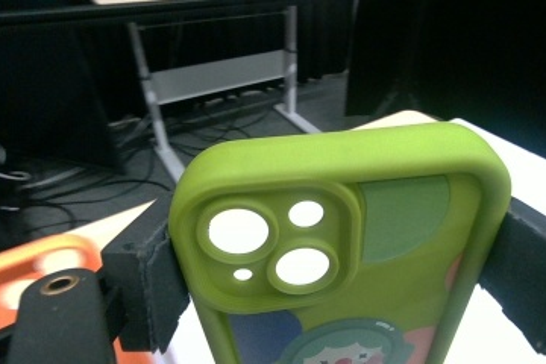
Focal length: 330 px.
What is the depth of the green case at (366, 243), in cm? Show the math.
True size ~ 7.4 cm
Edges: (173, 243), (490, 243)
Size in the image = 490 - 173 = 317 px
Distance = focal length * true size / size in the image = 330 * 7.4 / 317 = 7.7 cm
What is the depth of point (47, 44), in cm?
101.4
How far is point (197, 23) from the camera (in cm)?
157.1
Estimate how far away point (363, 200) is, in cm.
7.0
